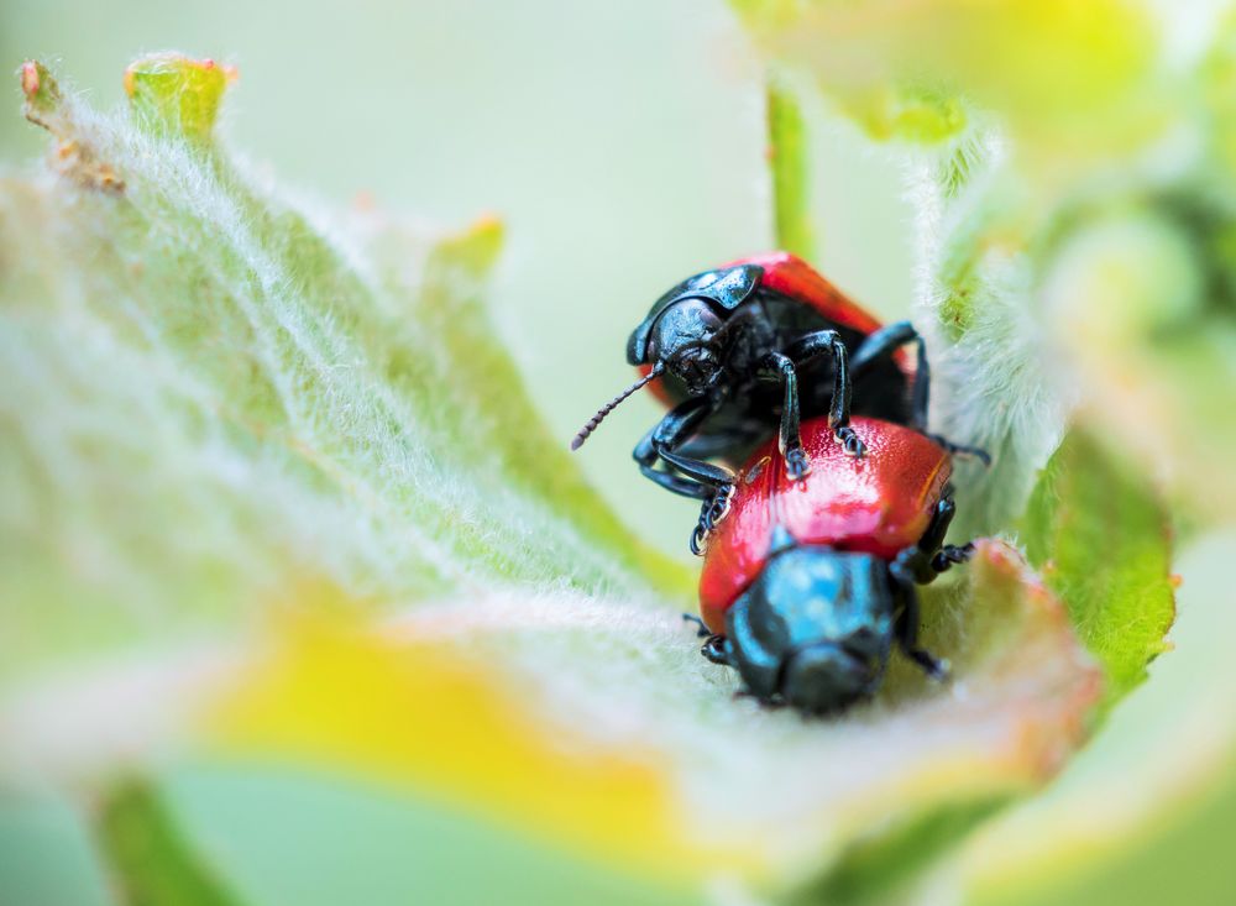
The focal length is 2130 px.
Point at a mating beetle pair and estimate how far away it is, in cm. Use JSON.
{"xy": [790, 523], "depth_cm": 5.6}
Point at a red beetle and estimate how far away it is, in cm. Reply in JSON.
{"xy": [760, 371], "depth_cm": 7.0}
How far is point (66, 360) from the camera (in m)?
0.045
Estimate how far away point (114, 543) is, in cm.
4.1
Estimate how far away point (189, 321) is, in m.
0.050
